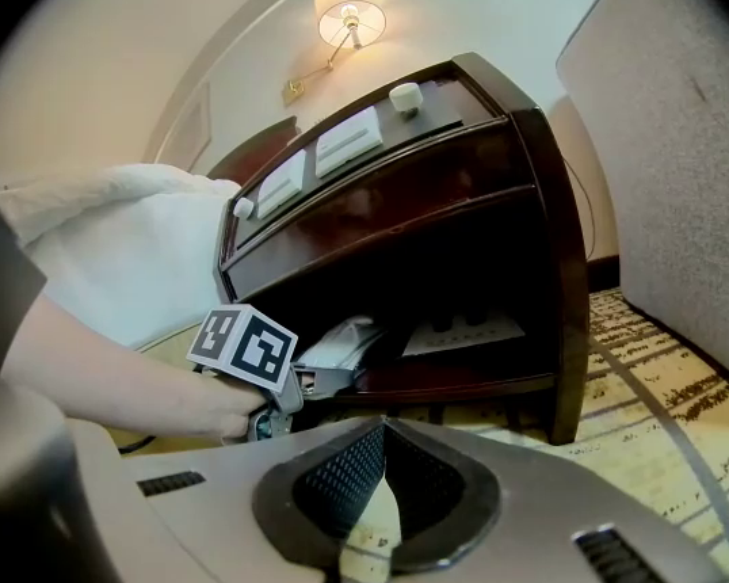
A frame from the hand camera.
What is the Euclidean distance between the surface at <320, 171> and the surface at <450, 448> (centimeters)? Around 28.1 cm, point to point.
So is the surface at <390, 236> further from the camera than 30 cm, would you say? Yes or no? no
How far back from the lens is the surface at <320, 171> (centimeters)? Depth: 23.3 cm.
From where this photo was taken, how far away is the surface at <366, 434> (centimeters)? It's roughly 7.9 cm from the lens.
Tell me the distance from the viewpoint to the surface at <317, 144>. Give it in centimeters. Somewhere near 24.3 cm.
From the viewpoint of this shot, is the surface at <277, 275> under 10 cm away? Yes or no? no
